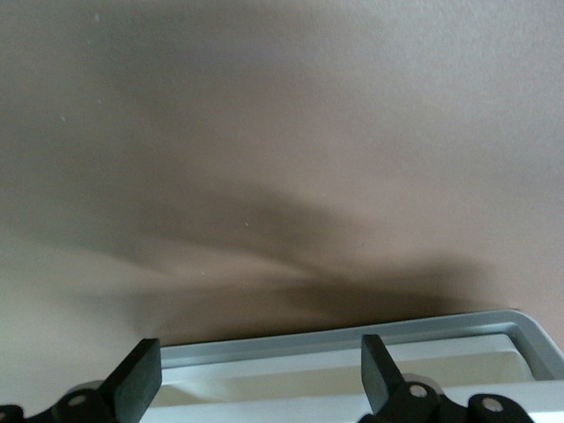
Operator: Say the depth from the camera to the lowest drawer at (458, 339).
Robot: 21.6 centimetres
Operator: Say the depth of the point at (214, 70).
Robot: 14.8 centimetres
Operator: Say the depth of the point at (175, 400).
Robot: 24.3 centimetres
